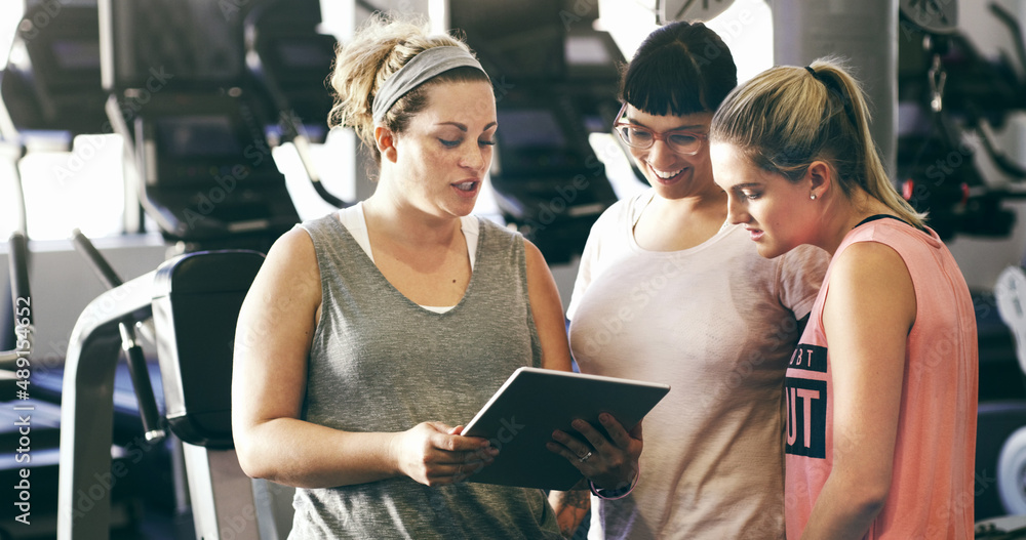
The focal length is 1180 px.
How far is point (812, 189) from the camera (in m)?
1.49
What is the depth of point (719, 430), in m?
1.63
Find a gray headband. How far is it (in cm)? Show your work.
Position in the image: (420, 75)
Edges: (370, 110), (463, 49)
Apparent size = √((463 − 370)² + (110 − 49)²) = 111 px
Real size ≈ 14.7 cm
Depth = focal length × real size / apparent size = 1180 × 14.7 / 111 = 156.3 cm
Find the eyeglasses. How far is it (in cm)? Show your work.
Position in the image: (652, 136)
Edges: (613, 127), (701, 146)
Apparent size = √((701 − 613)² + (146 − 127)²) = 90 px
Real size ≈ 12.8 cm
Depth = focal length × real size / apparent size = 1180 × 12.8 / 90 = 167.8 cm
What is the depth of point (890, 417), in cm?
136.4
